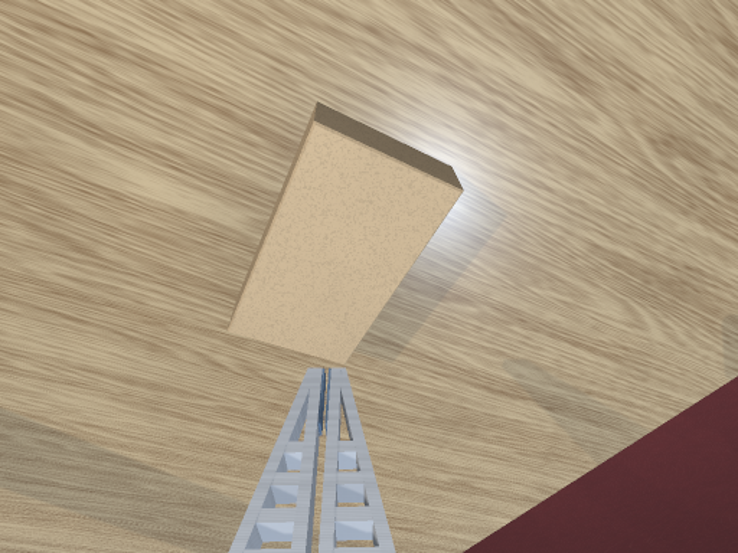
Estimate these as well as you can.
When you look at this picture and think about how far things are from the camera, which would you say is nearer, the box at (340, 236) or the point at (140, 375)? The box at (340, 236)
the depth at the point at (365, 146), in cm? 14.0 cm
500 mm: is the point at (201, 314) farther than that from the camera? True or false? False
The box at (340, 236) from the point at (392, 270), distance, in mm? 26 mm
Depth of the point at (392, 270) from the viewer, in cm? 17.2 cm
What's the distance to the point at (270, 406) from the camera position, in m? 0.260 m
